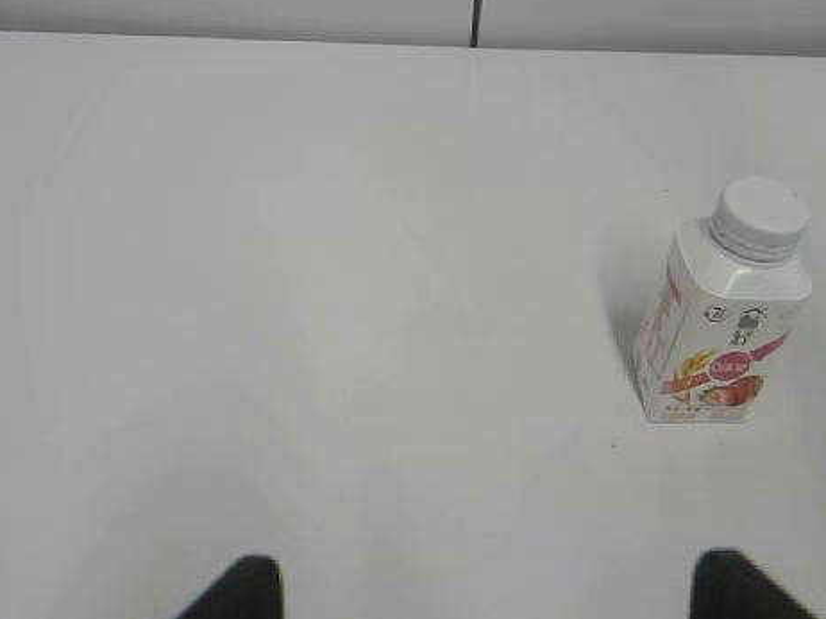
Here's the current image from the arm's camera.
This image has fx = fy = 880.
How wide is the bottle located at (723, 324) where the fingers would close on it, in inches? roughly 2.3 inches
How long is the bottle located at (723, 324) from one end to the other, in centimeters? Best guess, 11.7 centimeters.
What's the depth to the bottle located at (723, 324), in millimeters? Approximately 369 millimeters.
